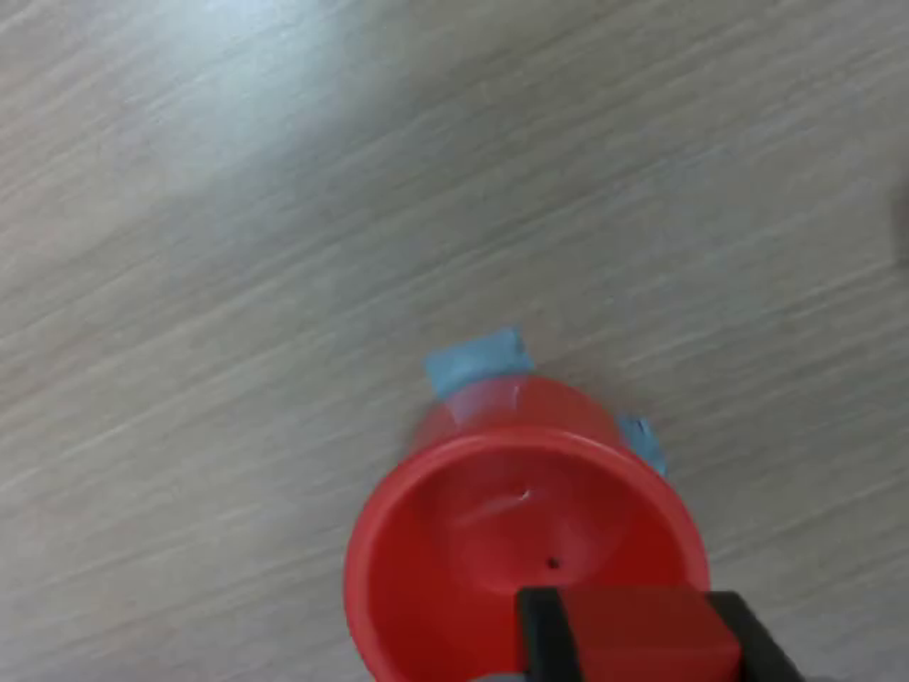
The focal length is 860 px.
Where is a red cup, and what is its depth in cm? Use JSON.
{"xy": [519, 490], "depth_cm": 29.2}
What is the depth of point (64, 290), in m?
0.290
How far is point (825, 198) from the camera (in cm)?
27.0
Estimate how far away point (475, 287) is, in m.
0.283
